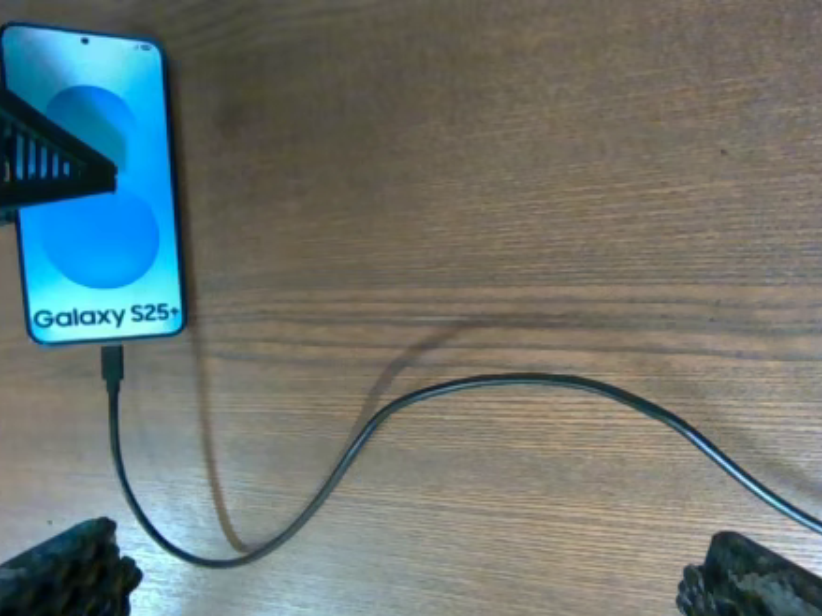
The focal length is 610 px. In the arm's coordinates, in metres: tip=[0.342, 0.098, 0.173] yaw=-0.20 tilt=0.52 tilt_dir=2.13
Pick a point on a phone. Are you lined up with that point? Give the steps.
Phone: pixel (98, 242)
Where the gripper would land: (570, 393)
Offset right in the image ~ -0.236 m
Offset up in the image ~ 0.068 m
Image right, in the arm's axes = (cos(yaw), sin(yaw)) = (cos(-0.20), sin(-0.20)) = (0.980, -0.199)
Image up, in the arm's axes = (-sin(yaw), cos(yaw)) = (0.199, 0.980)
Move = offset right * image right + offset up * image up = -0.236 * (0.980, -0.199) + 0.068 * (0.199, 0.980) = (-0.218, 0.114) m
Target = tip + move = (0.342, 0.098) + (-0.218, 0.114) = (0.124, 0.212) m
Distance to move = sqrt((-0.218)**2 + 0.114**2) = 0.246 m
Lined up (within 0.02 m)? 0.246 >= 0.02, so no
